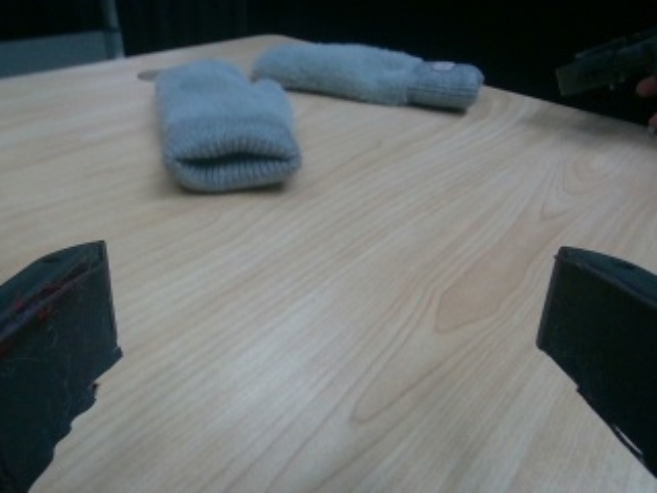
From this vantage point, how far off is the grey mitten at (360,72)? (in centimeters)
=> about 41.8 cm
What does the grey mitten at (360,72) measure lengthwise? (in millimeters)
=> about 206 mm
